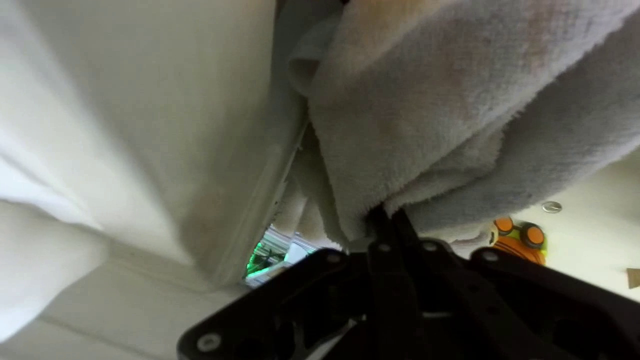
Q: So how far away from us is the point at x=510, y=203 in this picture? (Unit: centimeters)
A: About 14 centimeters
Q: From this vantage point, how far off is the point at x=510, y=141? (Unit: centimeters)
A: About 13 centimeters
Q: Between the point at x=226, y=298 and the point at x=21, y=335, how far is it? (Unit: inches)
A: About 3 inches
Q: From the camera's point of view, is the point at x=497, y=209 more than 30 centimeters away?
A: Nope
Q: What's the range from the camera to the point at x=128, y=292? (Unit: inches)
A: About 6 inches
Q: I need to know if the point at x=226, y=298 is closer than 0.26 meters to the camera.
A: Yep
